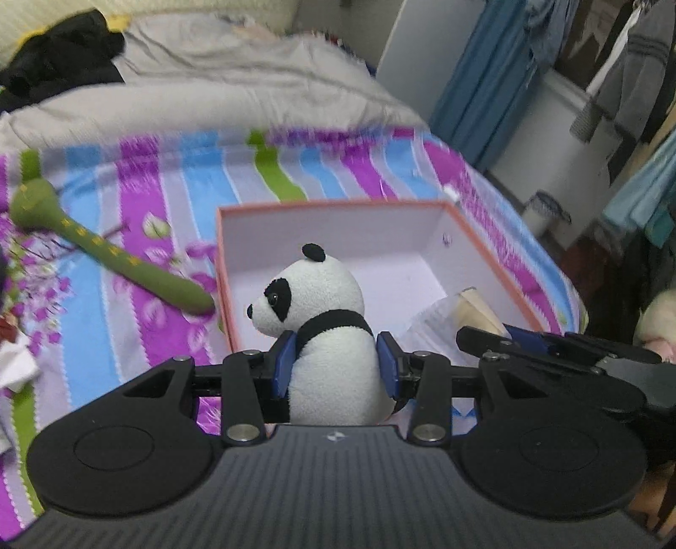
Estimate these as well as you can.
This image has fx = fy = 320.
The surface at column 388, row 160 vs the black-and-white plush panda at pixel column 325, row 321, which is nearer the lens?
The black-and-white plush panda at pixel column 325, row 321 is the nearer one.
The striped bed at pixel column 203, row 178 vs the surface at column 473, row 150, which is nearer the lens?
The striped bed at pixel column 203, row 178 is the nearer one.
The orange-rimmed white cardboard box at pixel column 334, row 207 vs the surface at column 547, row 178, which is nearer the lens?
The orange-rimmed white cardboard box at pixel column 334, row 207 is the nearer one.
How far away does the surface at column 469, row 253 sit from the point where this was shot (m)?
I'd estimate 0.430 meters.
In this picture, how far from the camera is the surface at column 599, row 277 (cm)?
Close to 120.4 centimeters.
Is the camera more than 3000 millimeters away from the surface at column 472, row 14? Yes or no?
no
